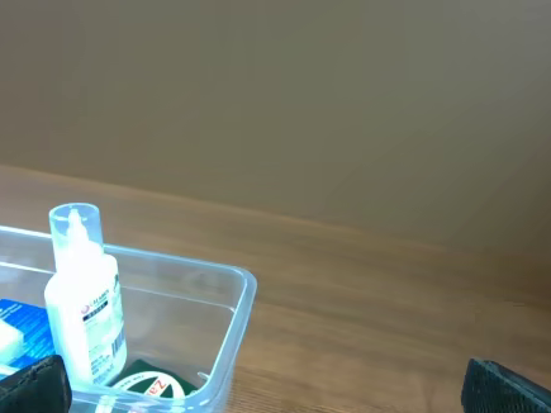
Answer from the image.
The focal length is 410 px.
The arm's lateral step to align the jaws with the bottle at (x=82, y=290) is 12.6 centimeters to the left.
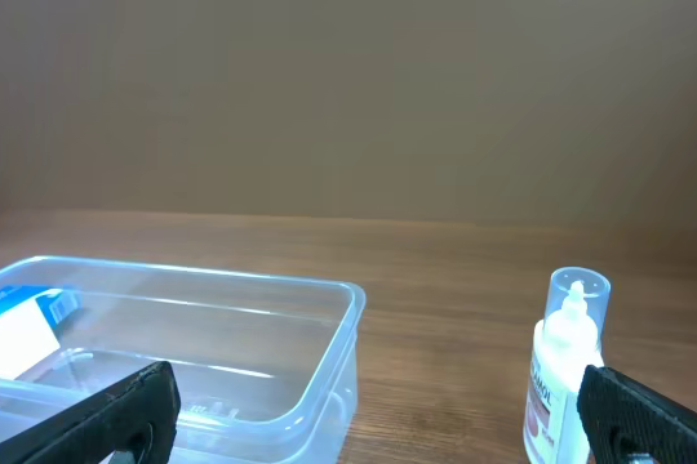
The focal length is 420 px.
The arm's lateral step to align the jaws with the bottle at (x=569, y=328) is 9.6 centimeters to the right.
